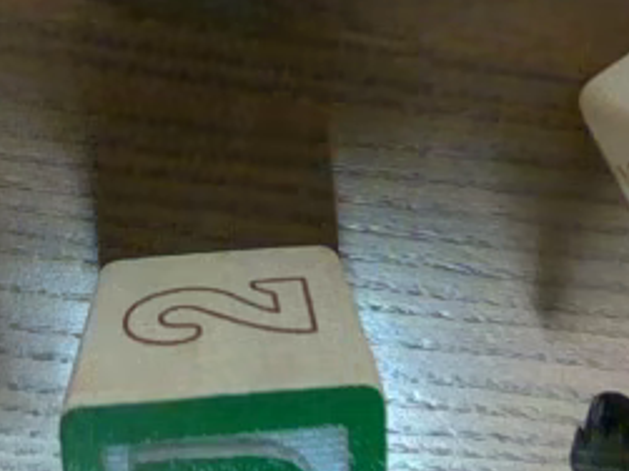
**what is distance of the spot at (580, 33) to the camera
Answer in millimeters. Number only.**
96

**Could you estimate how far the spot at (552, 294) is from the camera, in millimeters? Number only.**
110

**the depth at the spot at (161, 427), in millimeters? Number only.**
75

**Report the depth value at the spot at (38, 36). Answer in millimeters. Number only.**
88

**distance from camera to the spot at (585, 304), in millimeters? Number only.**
112

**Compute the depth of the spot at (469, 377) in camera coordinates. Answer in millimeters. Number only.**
114

